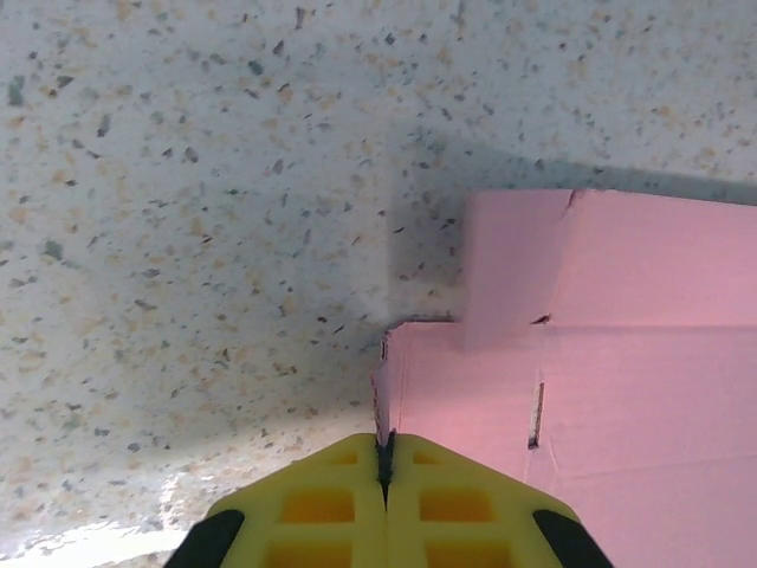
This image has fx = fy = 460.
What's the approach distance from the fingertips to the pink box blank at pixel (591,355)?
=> Looks like 1.9 inches.
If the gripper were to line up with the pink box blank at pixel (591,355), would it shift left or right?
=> Looks like right.
